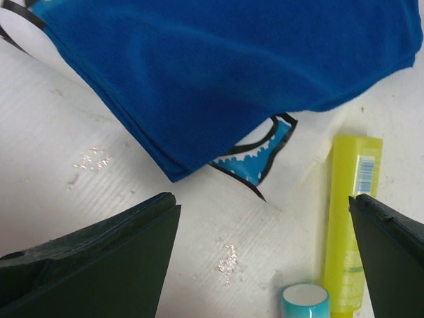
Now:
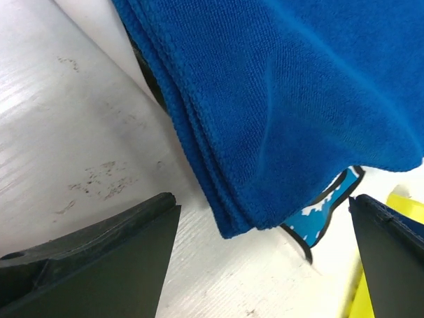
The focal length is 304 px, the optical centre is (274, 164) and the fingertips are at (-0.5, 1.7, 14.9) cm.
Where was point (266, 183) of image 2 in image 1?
[182, 136]
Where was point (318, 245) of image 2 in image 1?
[262, 184]
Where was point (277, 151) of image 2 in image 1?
[185, 113]
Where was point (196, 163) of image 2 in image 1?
[131, 131]
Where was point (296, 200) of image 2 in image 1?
[213, 146]
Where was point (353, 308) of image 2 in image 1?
[329, 229]
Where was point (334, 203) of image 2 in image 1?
[272, 151]
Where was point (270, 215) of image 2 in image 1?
[192, 157]
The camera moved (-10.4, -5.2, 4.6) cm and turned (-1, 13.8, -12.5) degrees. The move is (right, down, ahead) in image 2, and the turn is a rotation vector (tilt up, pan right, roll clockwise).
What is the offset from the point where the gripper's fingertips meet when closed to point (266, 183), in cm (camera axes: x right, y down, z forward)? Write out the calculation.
Same point in image 1: (182, 136)
Lens distortion: small
Without the rotation = (182, 136) rotated by (1, -13.8, 12.5) degrees = (105, 97)
Parallax in x = 105 - 266 = -161 px
Pixels from centre = 105 - 274 = -169 px
Depth = (focal length * move right - pixels from centre * move ahead) / parallax = (304 * (-10.4) - (-169) * 4.6) / (-161) = (-3161.6 - (-777.4)) / (-161) = -2384.2 / (-161) = 14.8 cm
Right of the camera = (x - centre x) * depth / focal length = (266 - 274) * 14.8 / 304 = -0.4 cm
Down from the camera = (y - centre y) * depth / focal length = (183 - 164) * 14.8 / 304 = 0.9 cm
From the fingertips = (right, down, depth) - fingertips = (-0.4, 0.9, 14.8) - (-0.5, 1.7, 14.9) = (0.1, -0.8, -0.1) cm
Between the fingers? maybe
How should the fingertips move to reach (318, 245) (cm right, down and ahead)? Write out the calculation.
Same point in image 1: (262, 184)
Lens distortion: small
Without the rotation = (262, 184) rotated by (1, -13.8, 12.5) degrees = (183, 168)
Parallax in x = 183 - 318 = -135 px
Pixels from centre = 183 - 274 = -91 px
Depth = (focal length * move right - pixels from centre * move ahead) / parallax = (304 * (-10.4) - (-91) * 4.6) / (-135) = (-3161.6 - (-418.6)) / (-135) = -2743 / (-135) = 20.3 cm
Right of the camera = (x - centre x) * depth / focal length = (318 - 274) * 20.3 / 304 = 2.9 cm
Down from the camera = (y - centre y) * depth / focal length = (245 - 164) * 20.3 / 304 = 5.4 cm
From the fingertips = (right, down, depth) - fingertips = (2.9, 5.4, 20.3) - (-0.5, 1.7, 14.9) = (3.4, 3.7, 5.4) cm
Between the fingers? no
